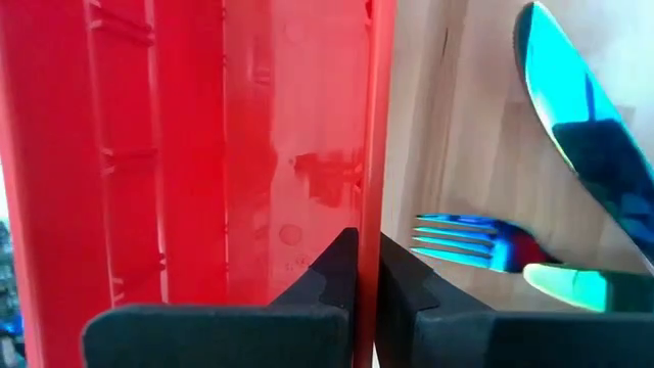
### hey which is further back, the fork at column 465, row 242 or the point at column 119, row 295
The fork at column 465, row 242 is farther.

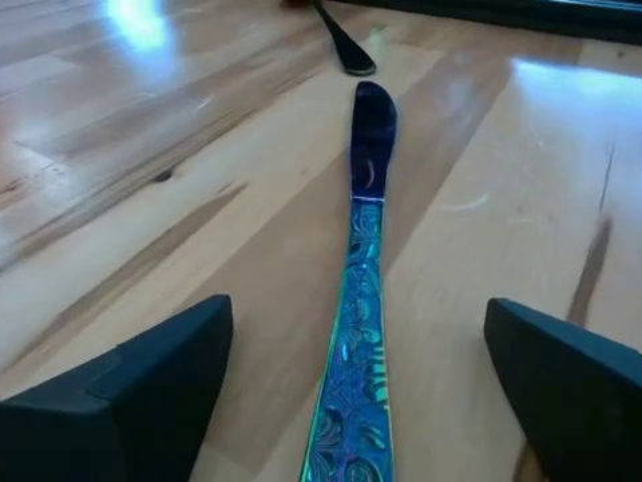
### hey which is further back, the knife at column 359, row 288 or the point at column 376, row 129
The point at column 376, row 129 is farther.

